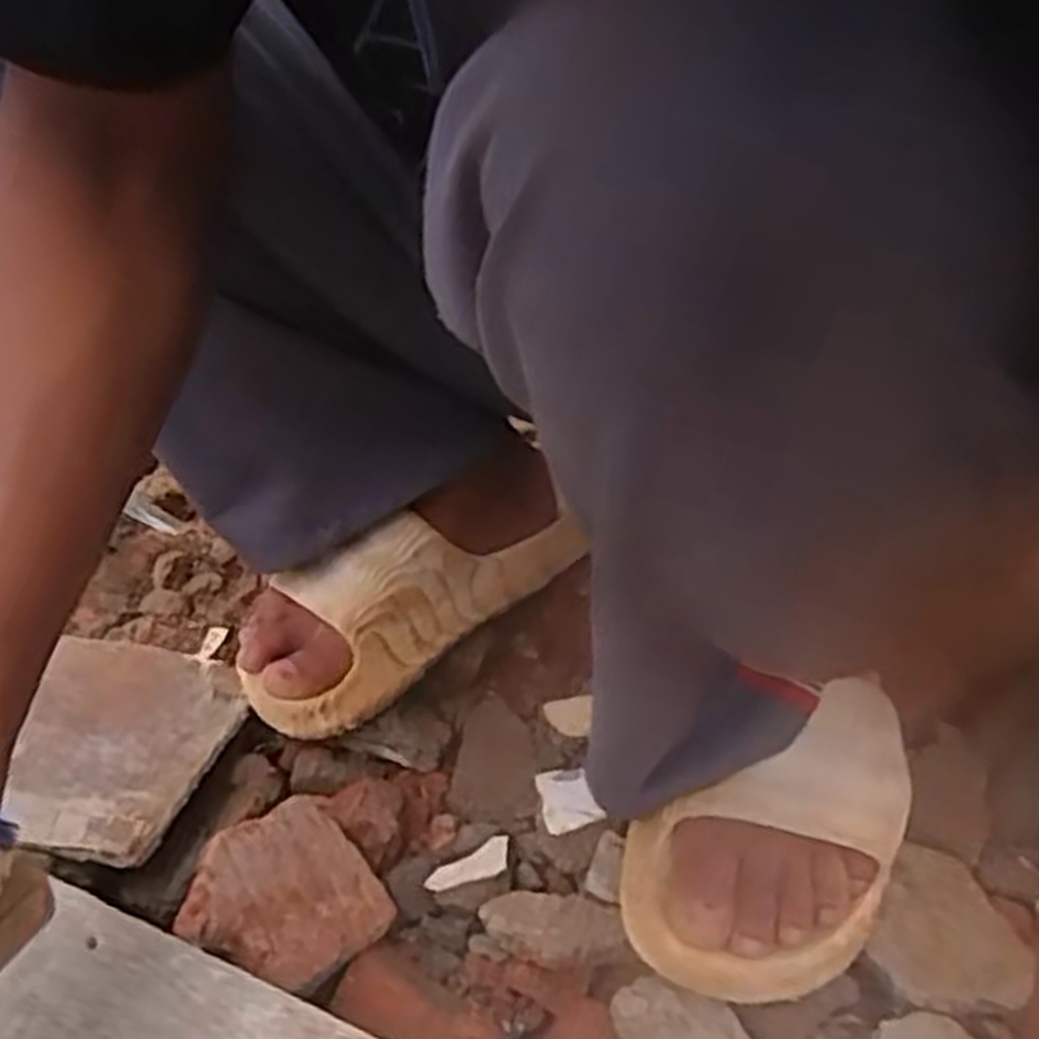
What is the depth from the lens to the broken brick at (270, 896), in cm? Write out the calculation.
Edge pixels: (184, 939), (334, 820)
Actual span across the view ≈ 9.0 cm
Span in pixels = √((334 - 184)² + (939 - 820)²) = 191 px
Focal length ≈ 1080 px
Depth = focal length × actual span / span in pixels = 1080 × 9.0 / 191 = 50.9 cm
